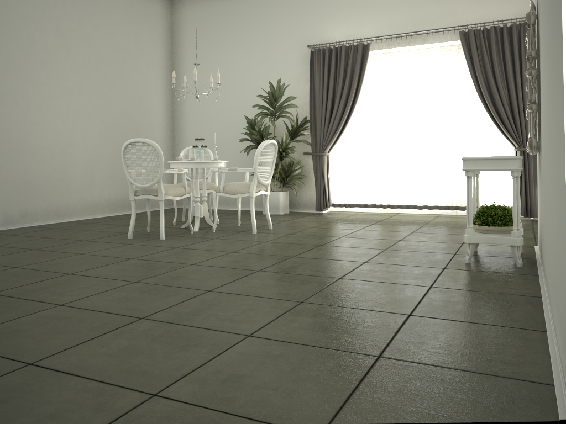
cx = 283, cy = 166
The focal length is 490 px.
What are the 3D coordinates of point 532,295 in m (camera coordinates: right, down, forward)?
(1.42, 0.73, 2.77)

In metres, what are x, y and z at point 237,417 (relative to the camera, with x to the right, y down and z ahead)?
(-0.14, 0.75, 1.46)

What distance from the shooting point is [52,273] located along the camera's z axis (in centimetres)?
353

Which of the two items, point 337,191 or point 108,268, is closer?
point 108,268

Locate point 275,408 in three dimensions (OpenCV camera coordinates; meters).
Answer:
(-0.02, 0.75, 1.51)

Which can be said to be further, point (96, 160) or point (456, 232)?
point (96, 160)

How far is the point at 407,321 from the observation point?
7.66ft

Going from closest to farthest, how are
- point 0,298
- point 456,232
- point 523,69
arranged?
point 0,298 → point 456,232 → point 523,69

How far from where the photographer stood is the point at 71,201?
7074 mm

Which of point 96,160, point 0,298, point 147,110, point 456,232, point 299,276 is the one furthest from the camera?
point 147,110

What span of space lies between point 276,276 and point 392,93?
4642 mm

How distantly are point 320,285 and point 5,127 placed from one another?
5.05 m

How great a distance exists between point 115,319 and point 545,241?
2498 millimetres

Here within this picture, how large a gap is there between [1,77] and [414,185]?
5.74 metres

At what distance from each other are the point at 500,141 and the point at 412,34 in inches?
78.9

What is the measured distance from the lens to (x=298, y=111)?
8009 mm

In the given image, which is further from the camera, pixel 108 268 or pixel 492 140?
pixel 492 140

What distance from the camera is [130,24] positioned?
819 cm

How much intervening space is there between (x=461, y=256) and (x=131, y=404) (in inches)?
121

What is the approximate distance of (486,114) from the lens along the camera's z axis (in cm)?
673

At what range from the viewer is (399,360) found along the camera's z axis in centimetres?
187

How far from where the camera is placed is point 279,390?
64.3 inches

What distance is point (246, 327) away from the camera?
2.28 m
